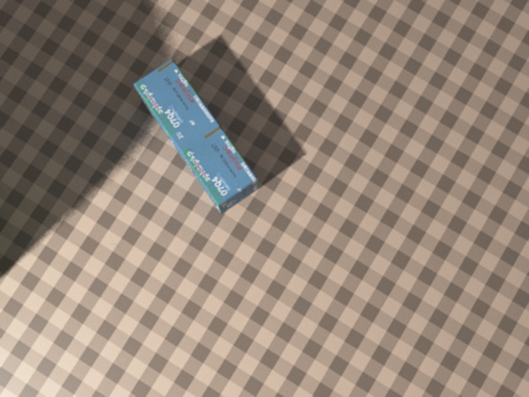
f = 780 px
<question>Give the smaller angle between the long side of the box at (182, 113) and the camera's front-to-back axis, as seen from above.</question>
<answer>35°</answer>
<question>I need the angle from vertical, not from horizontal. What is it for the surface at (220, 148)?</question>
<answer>90°</answer>
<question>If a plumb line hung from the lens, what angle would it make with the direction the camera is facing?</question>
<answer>10°</answer>
